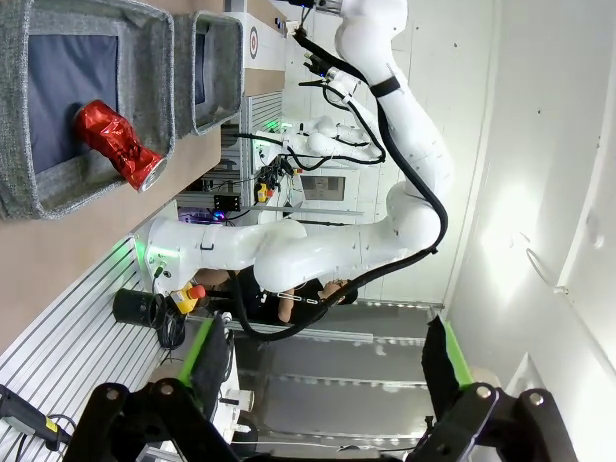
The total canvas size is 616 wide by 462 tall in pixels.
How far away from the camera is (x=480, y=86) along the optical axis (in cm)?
325.3

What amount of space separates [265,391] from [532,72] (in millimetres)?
3637

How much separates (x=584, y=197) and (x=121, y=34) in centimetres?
246.5

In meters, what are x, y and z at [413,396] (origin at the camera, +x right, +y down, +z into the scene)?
(1.007, 1.575, 3.114)

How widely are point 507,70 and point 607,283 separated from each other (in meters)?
2.28

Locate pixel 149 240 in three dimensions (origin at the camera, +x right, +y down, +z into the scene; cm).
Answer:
(-39.5, 2.3, 84.6)

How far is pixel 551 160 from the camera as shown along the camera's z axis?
223.4 centimetres

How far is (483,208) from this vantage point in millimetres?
3477

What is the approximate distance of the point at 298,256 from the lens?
780mm

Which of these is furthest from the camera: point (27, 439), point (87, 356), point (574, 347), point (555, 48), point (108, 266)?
point (555, 48)

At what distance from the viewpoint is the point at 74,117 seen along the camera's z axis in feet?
1.16

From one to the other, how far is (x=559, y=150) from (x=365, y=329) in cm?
269.5

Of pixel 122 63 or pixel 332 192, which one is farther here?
pixel 332 192

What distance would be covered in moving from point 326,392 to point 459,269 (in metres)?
2.13

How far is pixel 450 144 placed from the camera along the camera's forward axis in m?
3.57

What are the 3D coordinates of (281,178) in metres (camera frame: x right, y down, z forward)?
(-0.183, -0.364, 2.490)

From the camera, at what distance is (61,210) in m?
0.29

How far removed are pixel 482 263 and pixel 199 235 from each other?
3282 mm

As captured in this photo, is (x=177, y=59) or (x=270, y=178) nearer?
(x=177, y=59)

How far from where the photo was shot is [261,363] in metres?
3.31

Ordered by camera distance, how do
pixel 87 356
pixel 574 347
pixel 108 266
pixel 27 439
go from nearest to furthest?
1. pixel 27 439
2. pixel 87 356
3. pixel 108 266
4. pixel 574 347

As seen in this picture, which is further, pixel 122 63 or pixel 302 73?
pixel 302 73

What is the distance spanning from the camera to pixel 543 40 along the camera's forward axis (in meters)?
2.19
